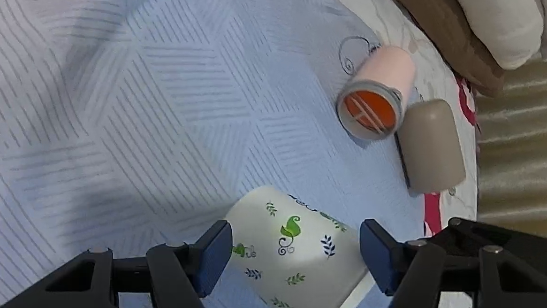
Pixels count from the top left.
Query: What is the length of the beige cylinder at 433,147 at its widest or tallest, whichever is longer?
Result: close to 4.3 inches
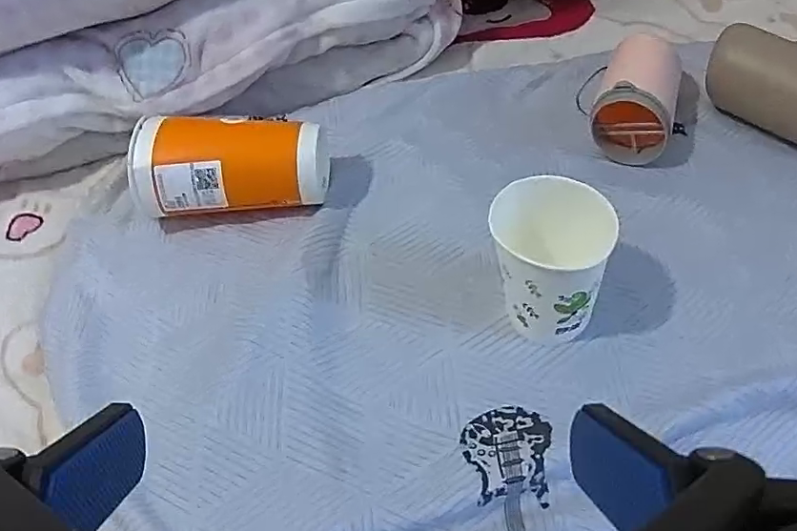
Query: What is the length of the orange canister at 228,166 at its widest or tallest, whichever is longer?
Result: close to 5.6 inches
